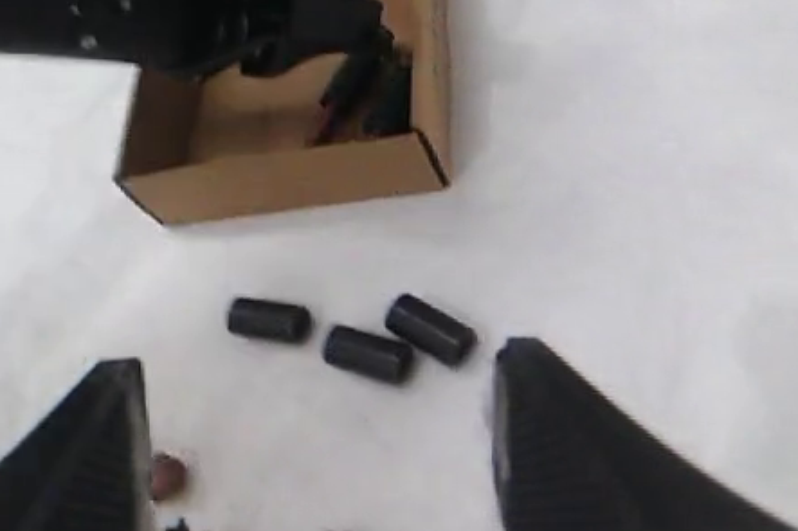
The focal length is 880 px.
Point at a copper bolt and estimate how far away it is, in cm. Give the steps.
Pixel: (172, 472)
Edges: (169, 454), (169, 499)
Size in pixels = 499 - 454 = 45 px
Real size ~ 1.8 cm
Distance = focal length * real size / size in pixels = 880 * 1.8 / 45 = 35.2 cm
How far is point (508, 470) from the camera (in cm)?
10.7
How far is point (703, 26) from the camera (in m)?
0.393
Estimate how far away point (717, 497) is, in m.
0.077
